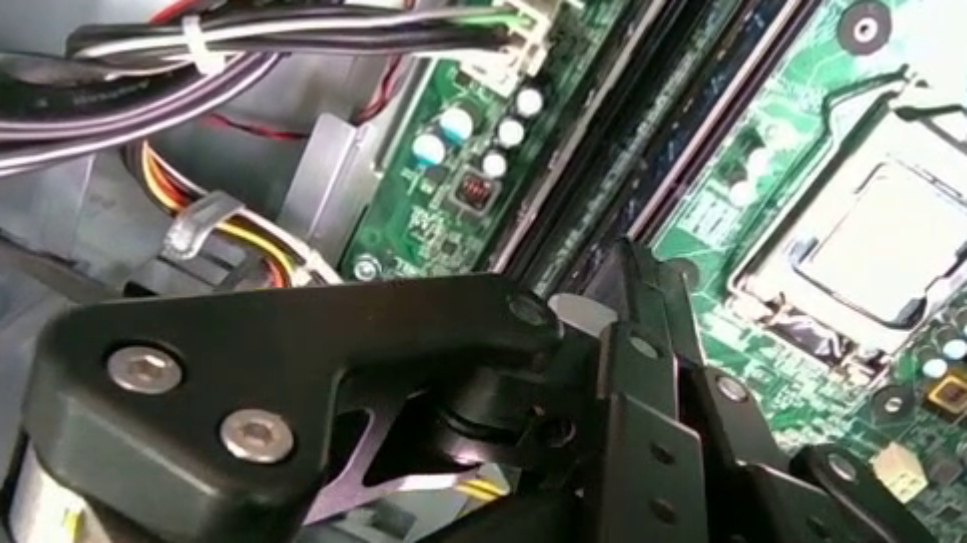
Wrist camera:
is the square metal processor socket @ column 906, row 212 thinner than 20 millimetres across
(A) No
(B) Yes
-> (A)
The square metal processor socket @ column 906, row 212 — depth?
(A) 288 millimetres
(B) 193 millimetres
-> (B)
